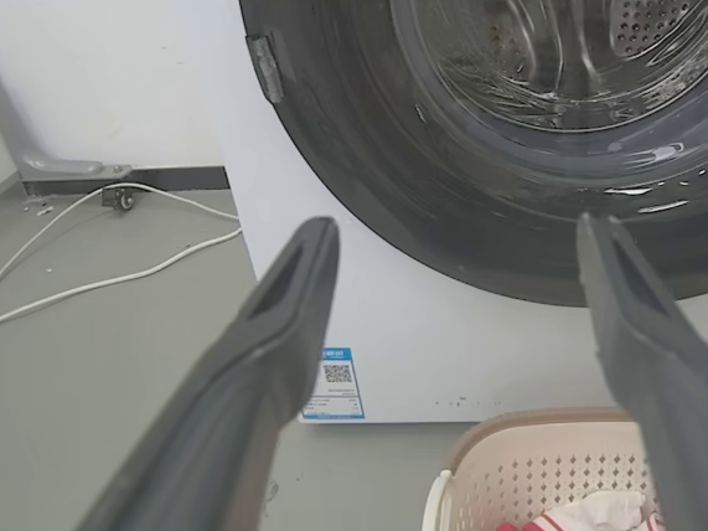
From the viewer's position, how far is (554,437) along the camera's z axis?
1.724 feet

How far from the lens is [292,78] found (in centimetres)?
43.4

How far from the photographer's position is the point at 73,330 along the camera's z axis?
1005mm

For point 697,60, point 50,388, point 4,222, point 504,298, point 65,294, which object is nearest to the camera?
point 697,60

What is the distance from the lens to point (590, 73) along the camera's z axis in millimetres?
465

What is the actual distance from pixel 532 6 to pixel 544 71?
2.14 inches

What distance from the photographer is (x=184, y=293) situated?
1.032 m

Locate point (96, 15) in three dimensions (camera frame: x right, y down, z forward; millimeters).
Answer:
(-451, -441, 1126)

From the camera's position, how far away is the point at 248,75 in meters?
0.470

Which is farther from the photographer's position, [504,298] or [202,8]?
[504,298]

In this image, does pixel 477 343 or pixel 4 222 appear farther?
pixel 4 222

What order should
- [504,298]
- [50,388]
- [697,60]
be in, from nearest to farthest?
1. [697,60]
2. [504,298]
3. [50,388]

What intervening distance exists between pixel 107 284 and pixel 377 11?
0.805 metres

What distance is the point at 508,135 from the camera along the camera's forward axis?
0.491 meters

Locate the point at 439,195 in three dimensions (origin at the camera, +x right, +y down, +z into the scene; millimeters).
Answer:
(65, -54, 471)

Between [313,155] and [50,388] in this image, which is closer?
[313,155]

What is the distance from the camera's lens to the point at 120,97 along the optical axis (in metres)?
1.221

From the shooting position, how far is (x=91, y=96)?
4.046 feet

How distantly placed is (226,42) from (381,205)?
16.5 cm

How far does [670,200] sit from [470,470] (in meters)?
0.274

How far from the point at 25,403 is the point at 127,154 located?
0.571 meters

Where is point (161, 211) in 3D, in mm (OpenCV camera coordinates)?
(-364, -107, 1260)

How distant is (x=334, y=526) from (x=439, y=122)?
421mm
